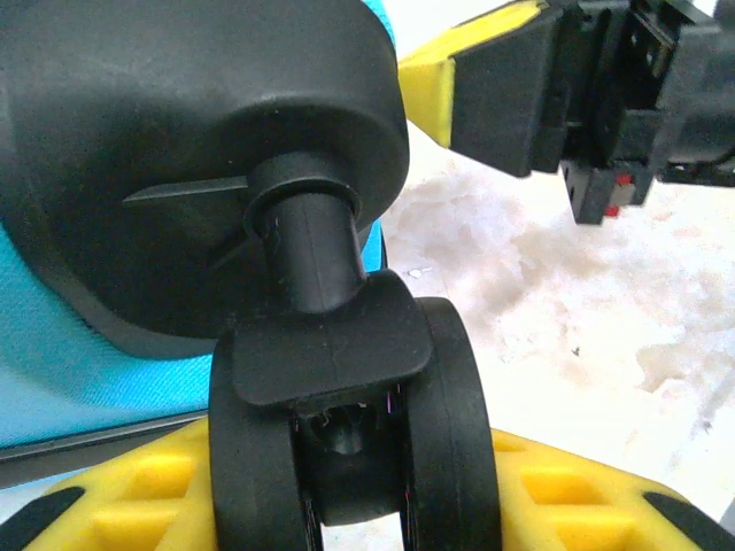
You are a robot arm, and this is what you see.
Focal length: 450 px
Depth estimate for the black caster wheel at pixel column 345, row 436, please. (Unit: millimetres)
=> approximately 73 mm
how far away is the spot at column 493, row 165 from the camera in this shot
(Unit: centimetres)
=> approximately 18.5 cm
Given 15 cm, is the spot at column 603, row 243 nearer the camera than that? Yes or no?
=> no
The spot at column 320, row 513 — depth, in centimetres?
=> approximately 7.5 cm
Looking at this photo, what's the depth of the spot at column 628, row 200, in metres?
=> approximately 0.160 m
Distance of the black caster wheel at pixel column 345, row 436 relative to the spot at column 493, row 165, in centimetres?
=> approximately 14.5 cm
